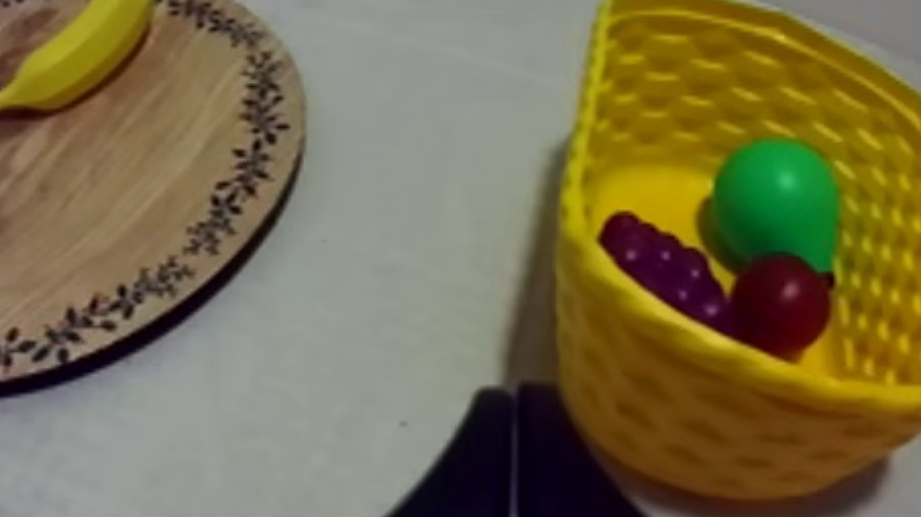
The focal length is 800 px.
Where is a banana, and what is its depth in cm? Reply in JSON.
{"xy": [88, 47], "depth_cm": 35.3}
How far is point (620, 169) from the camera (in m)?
0.41
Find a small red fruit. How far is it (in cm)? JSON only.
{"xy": [783, 300], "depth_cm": 33.7}
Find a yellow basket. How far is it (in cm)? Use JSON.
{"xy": [744, 426], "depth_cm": 24.3}
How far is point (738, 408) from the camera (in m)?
0.24
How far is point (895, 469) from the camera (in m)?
0.33
